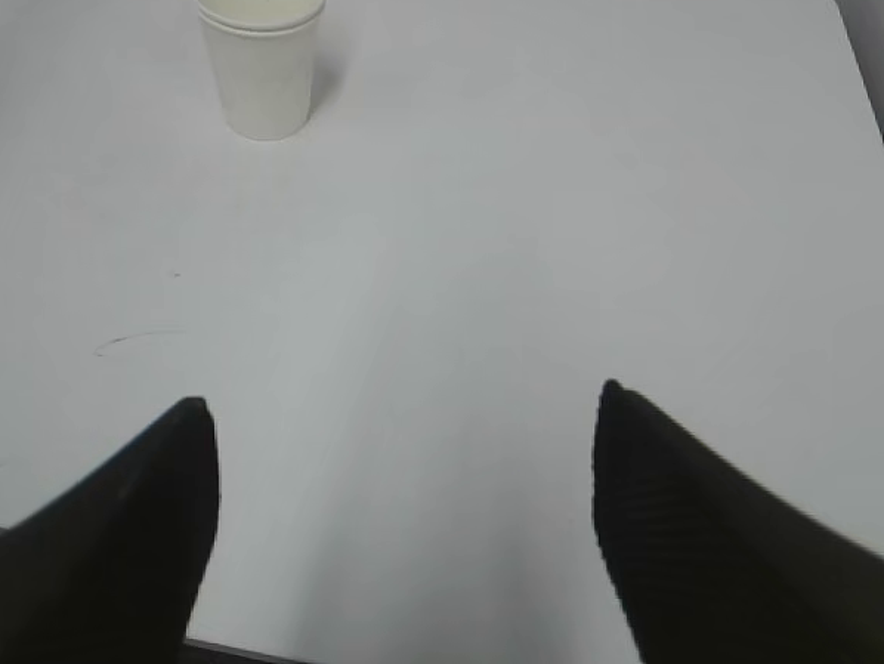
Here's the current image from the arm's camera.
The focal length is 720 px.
Input: Q: how far are the fingertips from the paper cup in metres? No need to be exact. Leave out the unit.
Output: 0.38
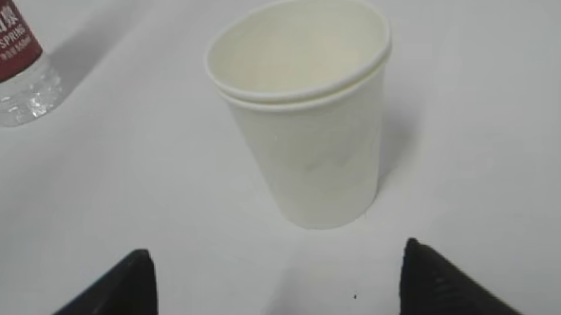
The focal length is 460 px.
Input: Q: how far are the fingertips from the bottle in metres? No need to be exact. Leave out the unit.
Output: 0.30
